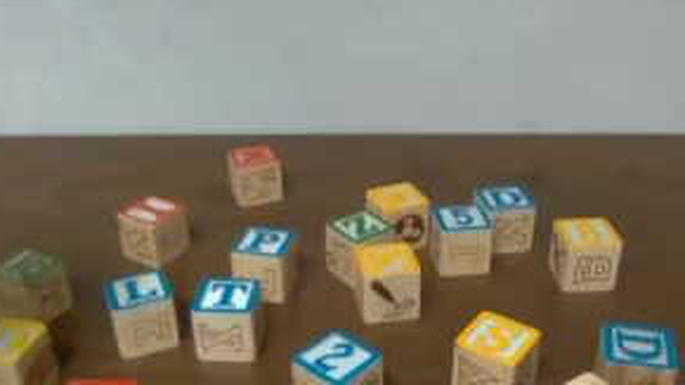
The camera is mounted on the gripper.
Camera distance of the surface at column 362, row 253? 40.8 centimetres
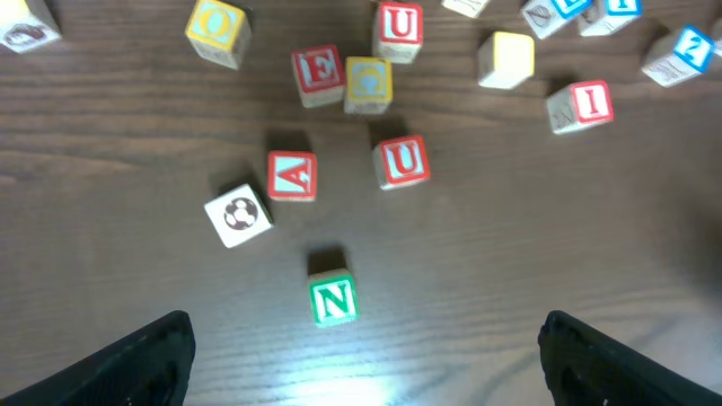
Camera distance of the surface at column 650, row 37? 31.8 centimetres
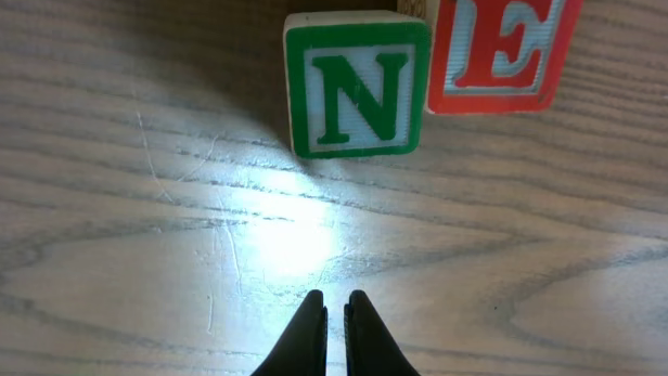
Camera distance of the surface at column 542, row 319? 16.9 centimetres
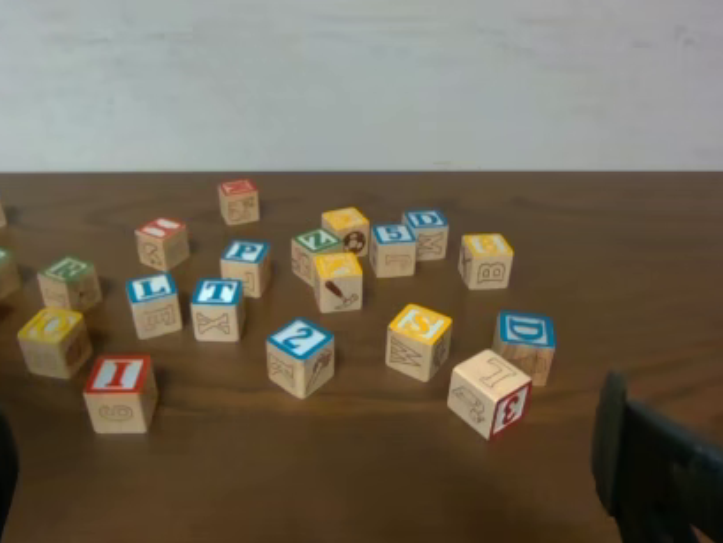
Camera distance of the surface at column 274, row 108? 58.4 centimetres
